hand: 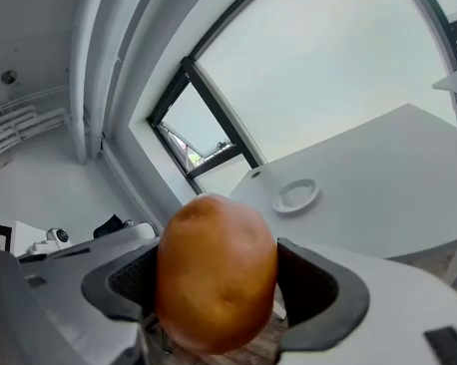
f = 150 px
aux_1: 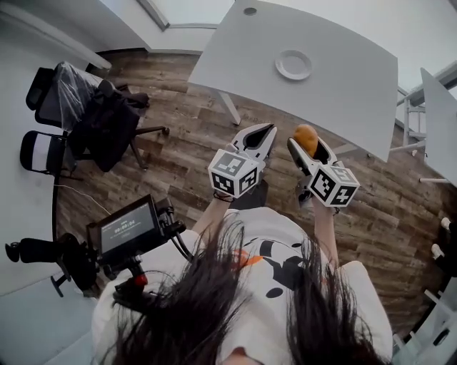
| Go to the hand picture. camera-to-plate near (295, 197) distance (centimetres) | 43.8 |
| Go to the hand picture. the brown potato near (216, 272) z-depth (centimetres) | 7.1 |
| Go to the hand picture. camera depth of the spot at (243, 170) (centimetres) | 140.9 |
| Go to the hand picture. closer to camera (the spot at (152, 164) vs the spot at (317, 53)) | spot at (317, 53) |
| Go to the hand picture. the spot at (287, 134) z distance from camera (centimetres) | 104.5 |
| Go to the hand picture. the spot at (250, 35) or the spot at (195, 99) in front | spot at (250, 35) |
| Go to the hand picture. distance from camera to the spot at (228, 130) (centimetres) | 116.0 |
